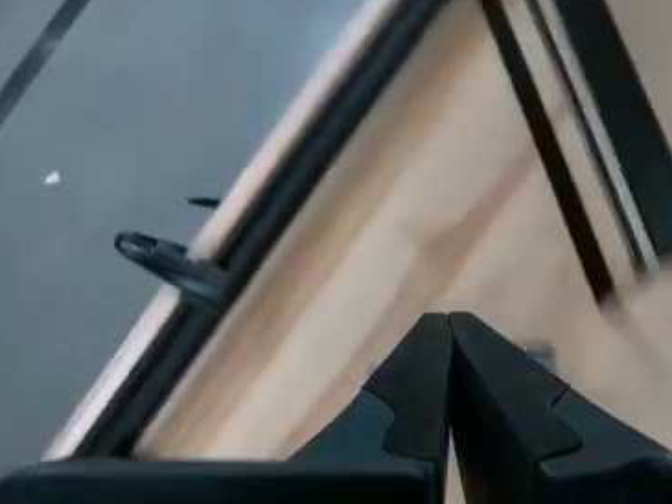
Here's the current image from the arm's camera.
Prompt: How far away from the viewer does the spot at x=162, y=256 sit?
(1) 33.1 cm (2) 67.7 cm
Response: (1)

Prompt: Compute the depth of the spot at x=457, y=2 in camera coordinates.
(1) 32.8 cm (2) 13.6 cm (3) 21.1 cm
Response: (1)

Prompt: Depth-wise, the spot at x=591, y=492 or the spot at x=426, y=322: which comes first?
(1) the spot at x=591, y=492 (2) the spot at x=426, y=322
Response: (1)

Prompt: What depth would a depth sensor at the camera report for the spot at x=61, y=81?
(1) 162.1 cm (2) 327.1 cm (3) 660.1 cm (4) 1331.9 cm
Response: (1)

Prompt: How far back from the lens is the spot at x=104, y=319?
(1) 290.8 cm (2) 146.3 cm
Response: (2)

Prompt: distance camera the spot at x=76, y=76
(1) 160.6 cm (2) 308.1 cm
Response: (1)

Prompt: need distance the spot at x=76, y=76 to the spot at x=61, y=81
(1) 2.7 cm (2) 4.7 cm (3) 15.0 cm (4) 8.4 cm
Response: (2)

